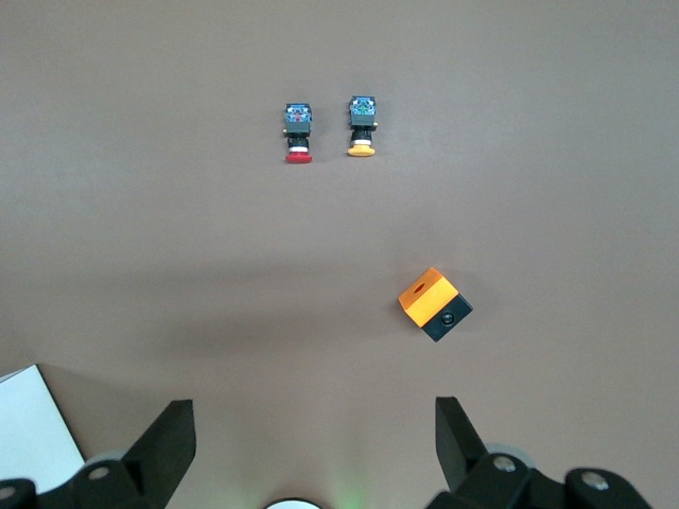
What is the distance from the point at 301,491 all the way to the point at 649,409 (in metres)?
0.59

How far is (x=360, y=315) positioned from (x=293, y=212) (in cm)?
19.0

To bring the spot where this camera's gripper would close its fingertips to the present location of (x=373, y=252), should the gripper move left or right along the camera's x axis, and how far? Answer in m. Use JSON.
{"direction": "right", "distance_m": 0.059}

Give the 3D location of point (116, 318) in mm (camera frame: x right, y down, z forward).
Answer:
(-357, 99, 645)

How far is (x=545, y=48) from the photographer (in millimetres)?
580

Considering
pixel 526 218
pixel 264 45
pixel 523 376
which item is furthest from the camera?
pixel 523 376

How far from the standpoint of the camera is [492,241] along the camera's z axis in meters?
0.62

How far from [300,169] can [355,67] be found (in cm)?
16.4

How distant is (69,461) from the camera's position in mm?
647

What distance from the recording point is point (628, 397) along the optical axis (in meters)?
0.66

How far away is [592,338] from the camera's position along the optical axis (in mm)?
648

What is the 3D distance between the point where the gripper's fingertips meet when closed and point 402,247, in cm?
48.0

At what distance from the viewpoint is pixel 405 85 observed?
0.59m

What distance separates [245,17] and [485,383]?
66.2 cm

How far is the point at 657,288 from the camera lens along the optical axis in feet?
2.08

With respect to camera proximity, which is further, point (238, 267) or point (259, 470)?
point (259, 470)

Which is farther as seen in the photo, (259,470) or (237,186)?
(259,470)

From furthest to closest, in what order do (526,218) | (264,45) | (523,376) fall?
(523,376), (526,218), (264,45)

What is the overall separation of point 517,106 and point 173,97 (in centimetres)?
50.0

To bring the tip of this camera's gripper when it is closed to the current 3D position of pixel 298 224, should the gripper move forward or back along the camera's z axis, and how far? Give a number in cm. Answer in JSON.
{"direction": "forward", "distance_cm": 45.8}

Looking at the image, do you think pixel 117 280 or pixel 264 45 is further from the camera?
pixel 117 280

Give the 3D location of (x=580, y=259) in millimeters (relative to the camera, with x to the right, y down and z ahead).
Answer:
(368, 5, 628)

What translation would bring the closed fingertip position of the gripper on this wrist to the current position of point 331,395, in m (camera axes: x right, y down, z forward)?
(-0.006, 0.166, 0.503)

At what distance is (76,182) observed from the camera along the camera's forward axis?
0.61 m

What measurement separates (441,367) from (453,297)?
15.6cm

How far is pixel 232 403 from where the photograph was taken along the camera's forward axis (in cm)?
66.9

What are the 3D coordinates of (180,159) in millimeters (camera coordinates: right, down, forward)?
(-239, -143, 607)
